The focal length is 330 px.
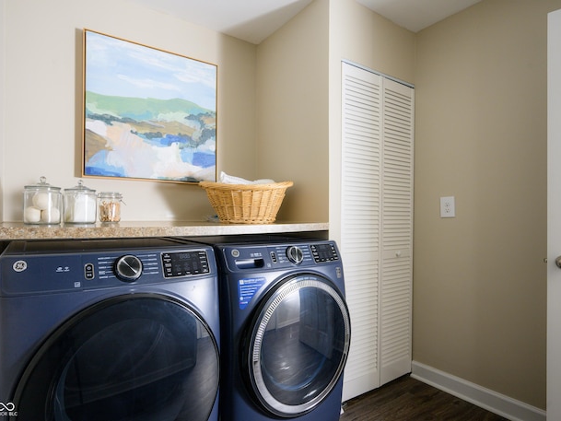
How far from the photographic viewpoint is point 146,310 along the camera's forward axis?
106 centimetres

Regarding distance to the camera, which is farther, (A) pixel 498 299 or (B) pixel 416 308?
(B) pixel 416 308

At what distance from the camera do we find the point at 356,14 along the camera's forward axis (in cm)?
195

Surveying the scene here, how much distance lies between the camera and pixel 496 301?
1892 millimetres

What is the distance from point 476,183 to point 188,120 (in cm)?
177

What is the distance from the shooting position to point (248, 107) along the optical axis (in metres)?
2.35

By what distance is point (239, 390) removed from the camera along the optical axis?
1.26m

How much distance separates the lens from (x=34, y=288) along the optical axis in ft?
3.08

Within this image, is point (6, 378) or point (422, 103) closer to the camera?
point (6, 378)

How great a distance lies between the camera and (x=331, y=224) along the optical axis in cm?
182

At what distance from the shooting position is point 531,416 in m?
1.72

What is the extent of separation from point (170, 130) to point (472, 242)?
75.5 inches

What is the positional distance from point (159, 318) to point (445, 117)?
6.62 feet

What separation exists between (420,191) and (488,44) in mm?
932

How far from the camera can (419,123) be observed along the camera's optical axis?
2.28 meters

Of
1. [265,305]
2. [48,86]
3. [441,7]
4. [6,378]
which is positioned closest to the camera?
[6,378]

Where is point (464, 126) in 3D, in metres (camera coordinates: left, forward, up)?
(-1.12, 2.04, 0.51)

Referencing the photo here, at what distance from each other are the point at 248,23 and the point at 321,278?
166 cm

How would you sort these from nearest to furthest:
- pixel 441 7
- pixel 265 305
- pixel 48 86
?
1. pixel 265 305
2. pixel 48 86
3. pixel 441 7

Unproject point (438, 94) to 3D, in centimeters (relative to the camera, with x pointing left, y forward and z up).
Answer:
(-103, 217, 75)

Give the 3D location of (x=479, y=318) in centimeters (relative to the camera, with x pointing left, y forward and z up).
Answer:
(-117, 196, -63)

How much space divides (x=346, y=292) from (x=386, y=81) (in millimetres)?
1331
